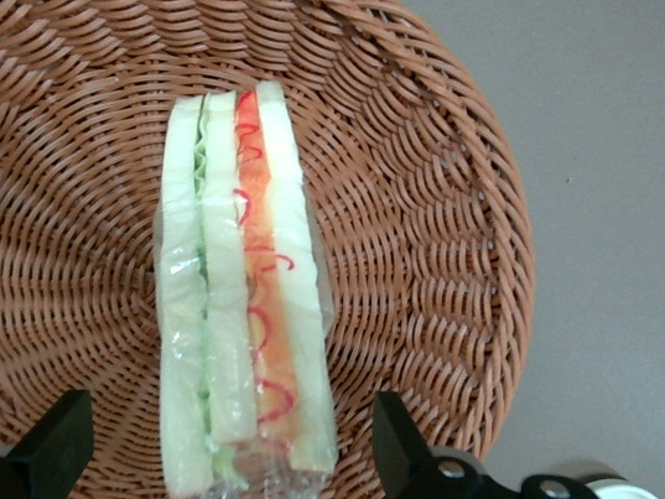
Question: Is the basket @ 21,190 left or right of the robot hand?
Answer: Left!

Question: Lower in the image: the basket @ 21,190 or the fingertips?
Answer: In the image, the fingertips appear lower than the basket @ 21,190.

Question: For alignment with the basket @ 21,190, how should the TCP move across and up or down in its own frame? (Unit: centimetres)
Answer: Shift 10.4 centimetres to the left and 6.7 centimetres up.

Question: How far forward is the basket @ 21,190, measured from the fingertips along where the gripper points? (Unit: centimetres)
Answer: 7.2 centimetres from the fingertips.

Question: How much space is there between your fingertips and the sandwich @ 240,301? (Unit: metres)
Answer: It measures 0.042 metres.

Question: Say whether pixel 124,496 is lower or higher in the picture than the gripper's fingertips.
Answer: In the picture, pixel 124,496 appears lower than the gripper's fingertips.

